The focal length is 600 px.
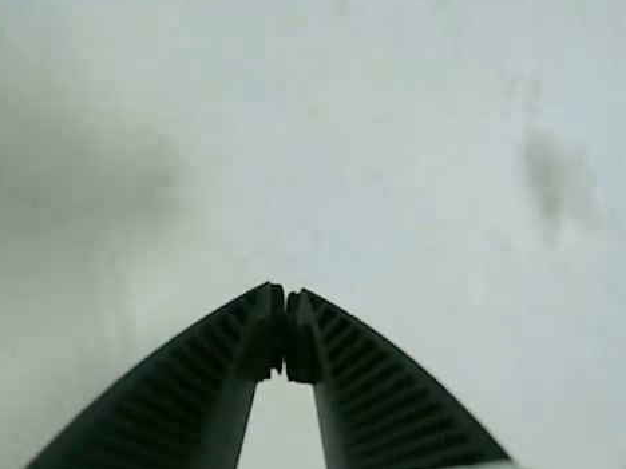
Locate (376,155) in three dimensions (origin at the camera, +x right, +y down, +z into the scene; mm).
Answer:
(18, -22, 169)

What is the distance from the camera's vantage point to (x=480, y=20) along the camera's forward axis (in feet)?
0.546

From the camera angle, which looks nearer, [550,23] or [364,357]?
[364,357]

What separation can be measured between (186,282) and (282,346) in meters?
0.049

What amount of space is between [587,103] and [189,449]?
152mm

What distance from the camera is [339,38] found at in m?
0.160

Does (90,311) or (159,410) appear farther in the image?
(90,311)

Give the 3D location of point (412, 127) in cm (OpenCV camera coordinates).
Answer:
(2.8, -3.0, 17.0)

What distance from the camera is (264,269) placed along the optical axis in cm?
17.0

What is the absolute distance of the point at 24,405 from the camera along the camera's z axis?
0.538 feet

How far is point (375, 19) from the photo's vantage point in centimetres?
16.0

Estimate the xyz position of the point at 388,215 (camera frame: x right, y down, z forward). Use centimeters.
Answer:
(2.2, -0.5, 17.4)

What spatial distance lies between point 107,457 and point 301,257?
9.2cm

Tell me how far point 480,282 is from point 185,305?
0.294ft

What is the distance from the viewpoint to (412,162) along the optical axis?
172 millimetres

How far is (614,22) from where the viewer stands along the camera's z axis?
17.5 cm

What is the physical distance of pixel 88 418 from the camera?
0.307ft

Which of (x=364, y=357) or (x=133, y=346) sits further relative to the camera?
(x=133, y=346)

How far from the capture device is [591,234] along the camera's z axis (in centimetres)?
19.0

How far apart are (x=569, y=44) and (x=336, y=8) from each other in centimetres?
7.0

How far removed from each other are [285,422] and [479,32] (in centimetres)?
12.6
